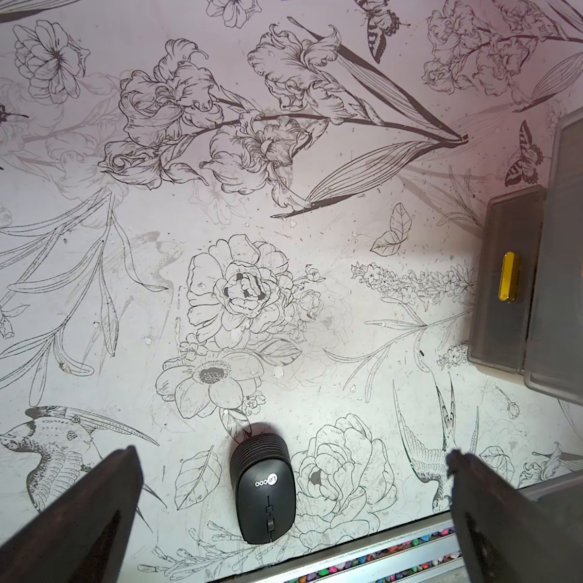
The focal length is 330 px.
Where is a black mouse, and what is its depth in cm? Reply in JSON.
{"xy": [260, 464], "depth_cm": 29.8}
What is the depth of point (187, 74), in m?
0.310
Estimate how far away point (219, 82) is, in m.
0.319
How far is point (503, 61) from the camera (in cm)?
43.0
